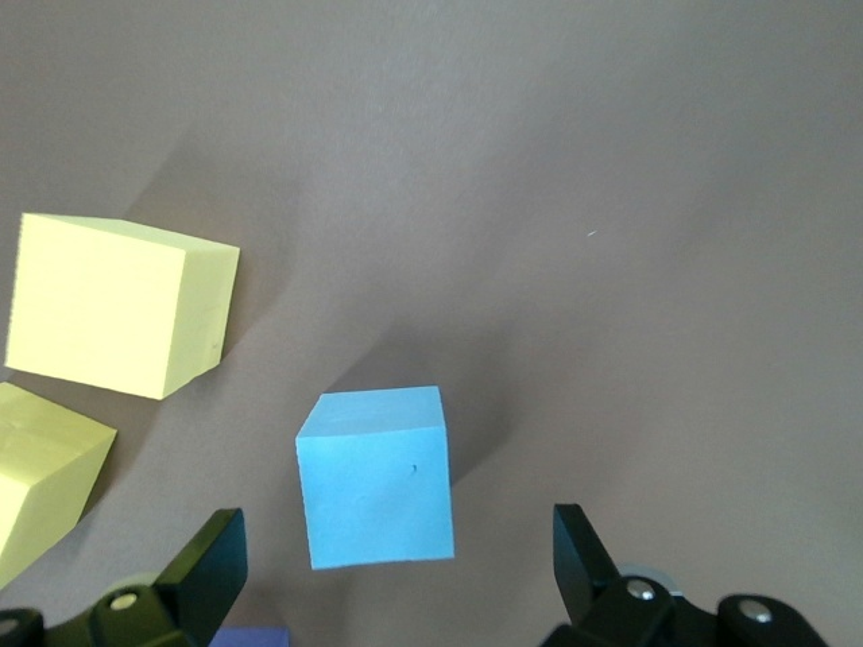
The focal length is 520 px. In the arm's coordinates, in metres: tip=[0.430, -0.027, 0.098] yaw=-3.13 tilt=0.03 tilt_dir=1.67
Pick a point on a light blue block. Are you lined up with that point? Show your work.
Light blue block: pixel (372, 458)
Where the gripper would land: (406, 456)
Gap right in the image ≈ -0.014 m
Gap up in the image ≈ -0.001 m
Image right, in the arm's axes = (cos(yaw), sin(yaw)) = (cos(-3.13), sin(-3.13)) = (-1.000, -0.012)
Image up, in the arm's axes = (-sin(yaw), cos(yaw)) = (0.012, -1.000)
Move = gap right × image right + gap up × image up = -0.014 × (-1.000, -0.012) + (-0.001) × (0.012, -1.000) = (0.014, 0.001) m
Goal = tip + move = (0.430, -0.027) + (0.014, 0.001) = (0.444, -0.026) m
Length of the move = √(0.014² + 0.001²) = 0.014 m
Lined up (within 0.02 m)? 0.014 < 0.02, so yes
